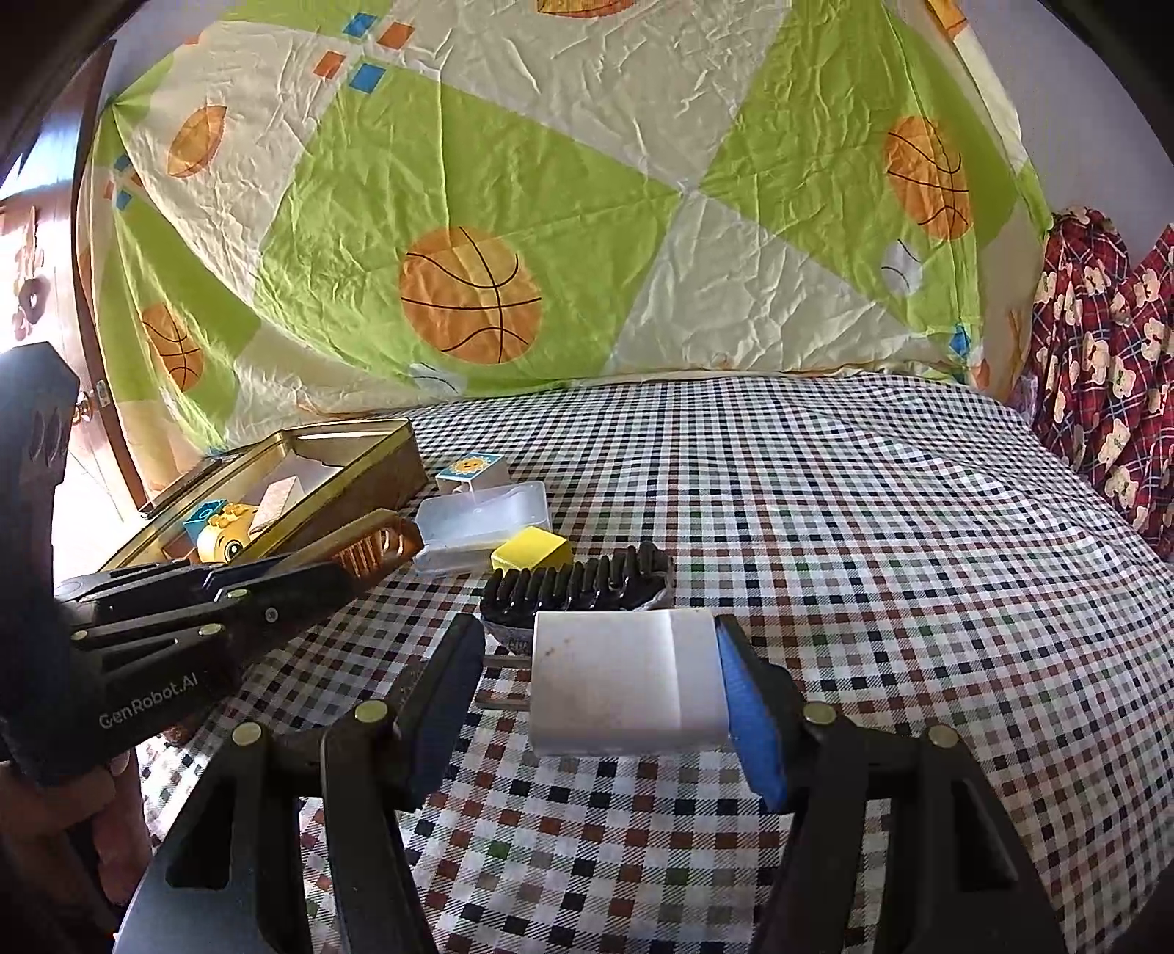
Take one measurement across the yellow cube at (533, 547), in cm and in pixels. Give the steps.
Physical size ≈ 3.5 cm
Edge pixels: (495, 550), (570, 545)
Apparent size = √((570 − 495)² + (550 − 545)²) = 75 px
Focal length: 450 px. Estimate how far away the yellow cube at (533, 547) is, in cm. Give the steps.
Depth = focal length × physical size ÷ apparent size = 450 × 3.5 ÷ 75 = 21.0 cm
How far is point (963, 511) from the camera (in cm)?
22.0
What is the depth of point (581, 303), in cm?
42.7
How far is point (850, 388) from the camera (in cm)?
40.5
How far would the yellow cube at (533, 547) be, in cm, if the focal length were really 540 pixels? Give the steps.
Depth = focal length × physical size ÷ apparent size = 540 × 3.5 ÷ 75 = 25.2 cm
